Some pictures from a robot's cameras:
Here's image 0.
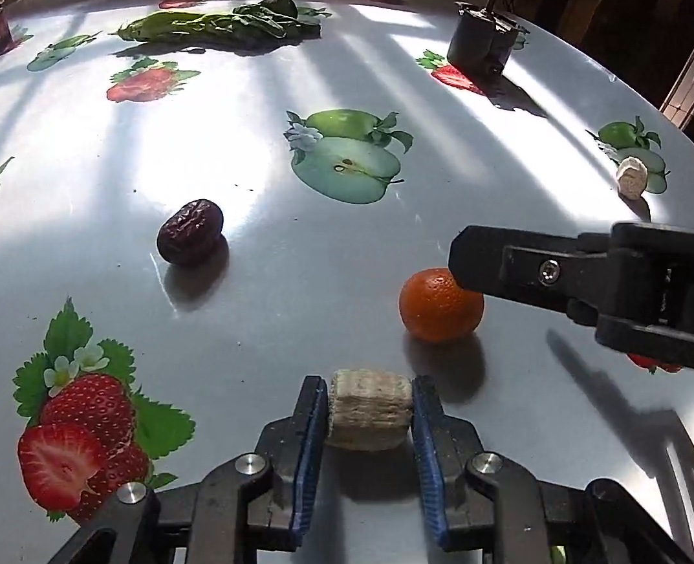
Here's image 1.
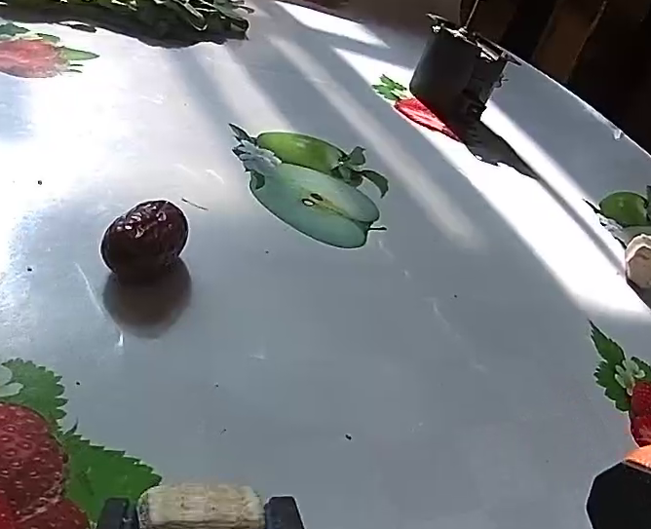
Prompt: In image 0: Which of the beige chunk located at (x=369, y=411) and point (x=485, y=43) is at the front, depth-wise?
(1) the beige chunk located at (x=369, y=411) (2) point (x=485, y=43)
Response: (1)

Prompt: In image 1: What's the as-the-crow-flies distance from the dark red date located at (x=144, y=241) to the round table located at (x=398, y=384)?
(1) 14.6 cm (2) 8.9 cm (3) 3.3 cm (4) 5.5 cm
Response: (2)

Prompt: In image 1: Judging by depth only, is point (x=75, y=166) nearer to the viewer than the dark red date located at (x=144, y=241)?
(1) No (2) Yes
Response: (1)

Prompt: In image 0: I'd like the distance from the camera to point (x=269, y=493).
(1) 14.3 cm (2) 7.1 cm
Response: (2)

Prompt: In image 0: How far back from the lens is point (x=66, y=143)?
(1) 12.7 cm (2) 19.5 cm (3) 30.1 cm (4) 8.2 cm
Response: (2)

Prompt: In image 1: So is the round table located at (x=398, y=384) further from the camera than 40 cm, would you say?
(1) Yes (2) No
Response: (2)

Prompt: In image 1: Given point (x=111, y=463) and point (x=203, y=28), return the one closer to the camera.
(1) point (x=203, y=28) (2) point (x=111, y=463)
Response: (2)

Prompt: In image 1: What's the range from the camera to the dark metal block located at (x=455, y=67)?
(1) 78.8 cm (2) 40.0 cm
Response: (2)

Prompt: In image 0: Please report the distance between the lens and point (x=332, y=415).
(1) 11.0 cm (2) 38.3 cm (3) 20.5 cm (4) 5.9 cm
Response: (1)

